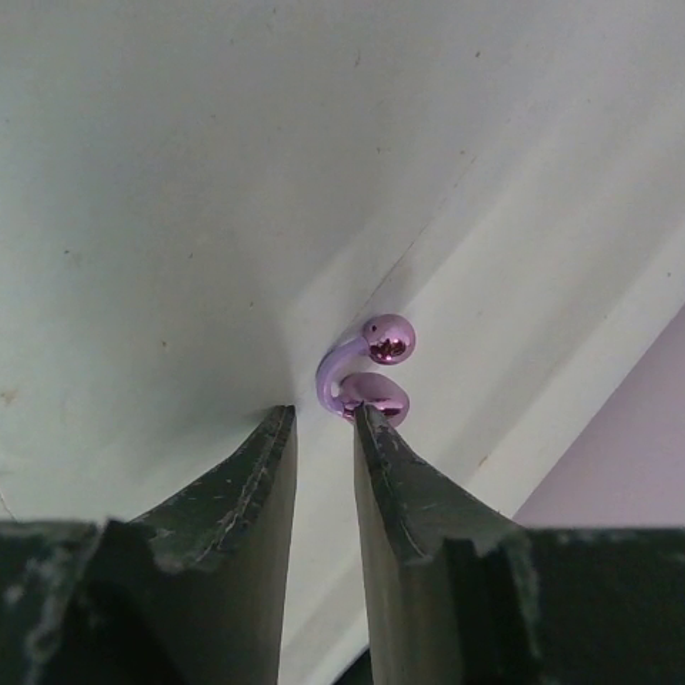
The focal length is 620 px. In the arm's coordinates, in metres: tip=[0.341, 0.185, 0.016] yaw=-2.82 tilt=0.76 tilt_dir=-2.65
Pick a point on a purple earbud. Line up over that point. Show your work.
Purple earbud: at (383, 343)
Spot straight below the gripper: (311, 407)
Offset right in the picture ≈ 0.023 m
Offset up in the picture ≈ 0.008 m
Picture right, in the arm's axes = (cos(yaw), sin(yaw)) = (cos(-2.82), sin(-2.82)) = (-0.949, -0.316)
Picture up, in the arm's axes = (-sin(yaw), cos(yaw)) = (0.316, -0.949)
Move = offset right × picture right + offset up × picture up = 0.023 × (-0.949, -0.316) + 0.008 × (0.316, -0.949) = (-0.019, -0.015) m
Target = tip + move = (0.341, 0.185) + (-0.019, -0.015) = (0.322, 0.170) m
Length of the move = √((-0.019)² + (-0.015)²) = 0.024 m
Lined up before the move (within 0.02 m)? 0.024 ≥ 0.02, so no
